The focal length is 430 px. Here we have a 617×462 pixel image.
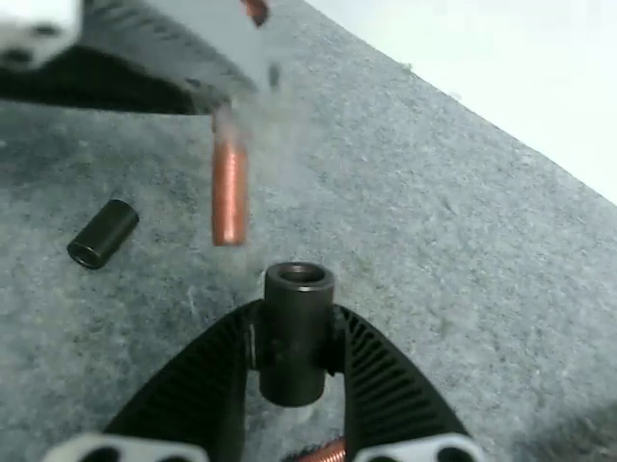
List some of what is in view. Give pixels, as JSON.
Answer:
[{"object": "black sleeve", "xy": [299, 284]}]

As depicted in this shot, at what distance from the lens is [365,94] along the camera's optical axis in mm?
405

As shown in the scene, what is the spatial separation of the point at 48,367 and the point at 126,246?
0.222ft

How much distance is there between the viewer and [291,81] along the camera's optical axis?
0.382 m

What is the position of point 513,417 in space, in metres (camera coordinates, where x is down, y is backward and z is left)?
(0.095, -0.223, -0.099)

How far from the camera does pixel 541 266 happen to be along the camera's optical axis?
12.29 inches

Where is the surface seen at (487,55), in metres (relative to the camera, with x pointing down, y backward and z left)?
(-0.169, -0.419, -0.160)

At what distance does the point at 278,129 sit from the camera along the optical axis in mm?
330

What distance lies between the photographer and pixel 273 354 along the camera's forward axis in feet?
0.382

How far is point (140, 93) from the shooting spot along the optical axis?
0.391 feet

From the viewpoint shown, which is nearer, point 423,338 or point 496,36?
point 423,338

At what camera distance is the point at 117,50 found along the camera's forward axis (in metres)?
0.087

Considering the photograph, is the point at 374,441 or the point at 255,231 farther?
the point at 255,231

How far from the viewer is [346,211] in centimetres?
29.1

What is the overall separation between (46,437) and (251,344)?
108 millimetres

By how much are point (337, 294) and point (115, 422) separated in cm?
17.2

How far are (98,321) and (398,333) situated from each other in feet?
0.488

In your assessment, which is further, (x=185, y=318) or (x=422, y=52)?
(x=422, y=52)
